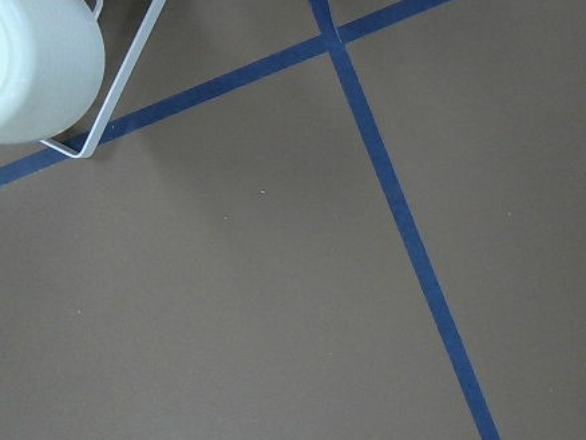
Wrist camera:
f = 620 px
<question>Depth to the spot at pixel (x=311, y=381), please. Give it in centimetres.</question>
<answer>35.6</answer>
<question>What's the distance from my viewpoint to the spot at pixel (x=36, y=238), in centimetres?</question>
<answer>35.6</answer>
<question>Depth of the spot at pixel (x=392, y=3) from the viewer, in centimetres?</question>
<answer>33.2</answer>
<question>how far the spot at pixel (x=36, y=238) from the spot at pixel (x=228, y=88)
Give it in centimetres.</question>
<answer>13.8</answer>
